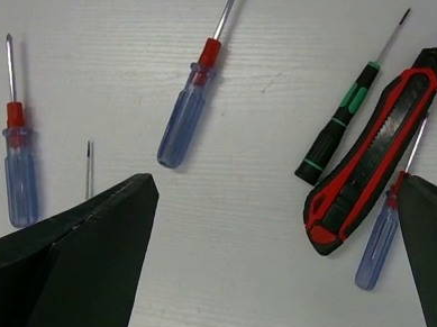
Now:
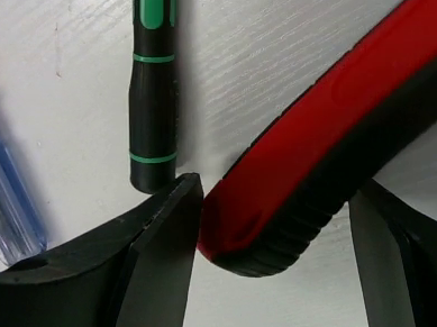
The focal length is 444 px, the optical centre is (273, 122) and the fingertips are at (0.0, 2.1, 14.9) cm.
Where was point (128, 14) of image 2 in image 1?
[321, 90]
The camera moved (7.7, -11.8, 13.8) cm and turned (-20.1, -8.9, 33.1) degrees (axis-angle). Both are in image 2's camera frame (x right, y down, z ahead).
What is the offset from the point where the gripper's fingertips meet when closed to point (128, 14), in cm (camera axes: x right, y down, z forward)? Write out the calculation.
Match in image 1: (321, 90)
Lens distortion: small
Without the rotation = (321, 90) rotated by (20.1, 8.9, -33.1) degrees = (321, -118)
Disparity in x = 321 - 128 = 193 px
Pixels from centre = 321 - 273 = 48 px
Depth = (focal length * move right - pixels from centre * move ahead) / disparity = (444 * 7.7 - 48 * 13.8) / 193 = (3418.8 - 662.4) / 193 = 2756.4 / 193 = 14.3 cm
Right of the camera = (x - centre x) * depth / focal length = (128 - 273) * 14.3 / 444 = -4.7 cm
Down from the camera = (y - centre y) * depth / focal length = (14 - 122) * 14.3 / 444 = -3.5 cm
From the fingertips = (right, down, depth) - fingertips = (-4.7, -3.5, 14.3) - (0.0, 2.1, 14.9) = (-4.7, -5.6, -0.6) cm
Between the fingers? no
